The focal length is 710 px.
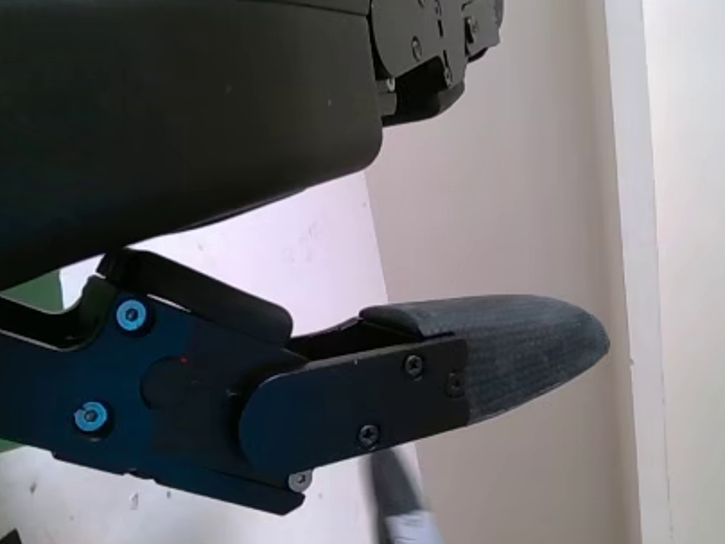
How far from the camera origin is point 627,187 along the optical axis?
1.534ft

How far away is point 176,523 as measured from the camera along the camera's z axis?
0.251m

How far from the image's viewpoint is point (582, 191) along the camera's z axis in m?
0.507

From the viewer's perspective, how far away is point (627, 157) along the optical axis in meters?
0.462

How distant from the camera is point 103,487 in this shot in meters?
0.218

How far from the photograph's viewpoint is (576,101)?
0.491 m

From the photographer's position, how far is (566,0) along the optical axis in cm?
47.4

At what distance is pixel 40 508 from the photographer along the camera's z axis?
7.56 inches

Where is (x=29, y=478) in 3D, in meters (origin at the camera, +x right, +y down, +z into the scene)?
(-0.094, 0.058, 0.190)

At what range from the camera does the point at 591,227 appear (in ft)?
1.682
